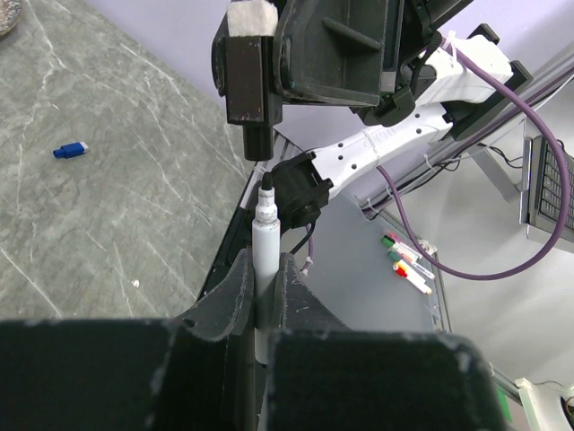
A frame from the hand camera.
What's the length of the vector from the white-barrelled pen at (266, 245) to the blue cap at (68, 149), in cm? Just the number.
41.2

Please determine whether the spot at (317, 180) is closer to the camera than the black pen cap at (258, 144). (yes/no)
No.

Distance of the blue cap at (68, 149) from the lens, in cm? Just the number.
42.2

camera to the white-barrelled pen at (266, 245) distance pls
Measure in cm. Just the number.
11.3

